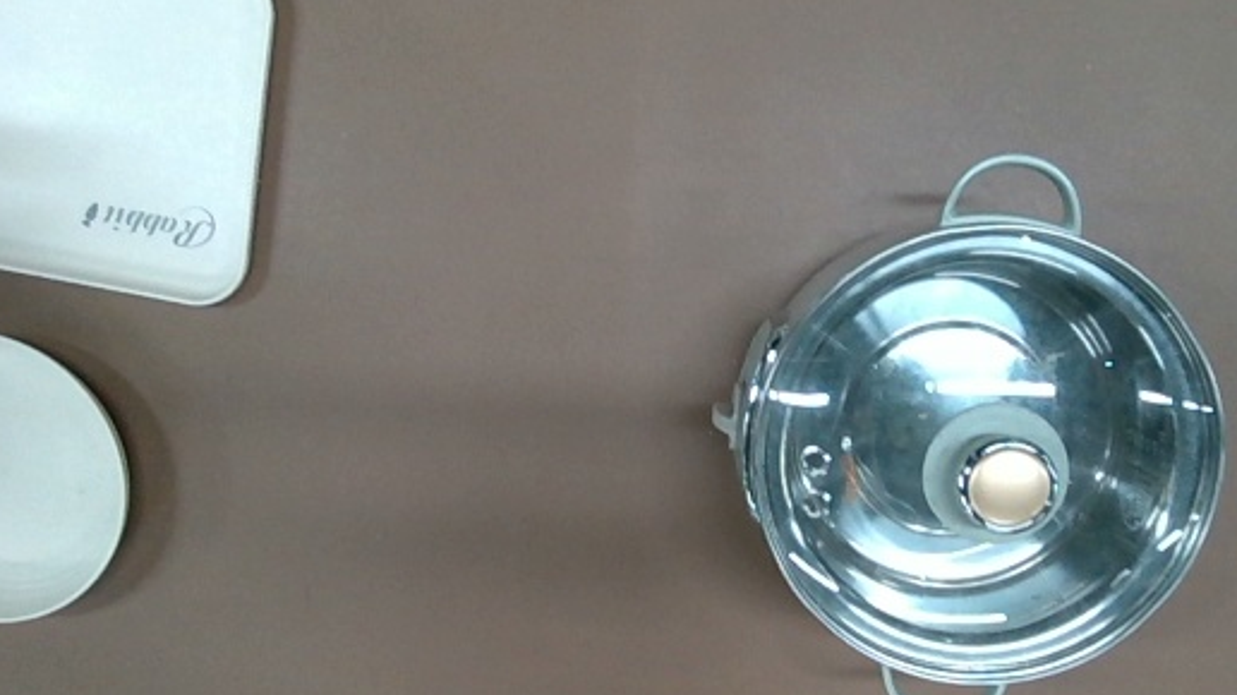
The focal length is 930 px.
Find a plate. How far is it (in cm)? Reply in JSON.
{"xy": [51, 470], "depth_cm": 62.7}
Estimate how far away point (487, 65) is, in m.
0.584
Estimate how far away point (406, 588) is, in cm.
64.1
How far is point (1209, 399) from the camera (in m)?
0.481
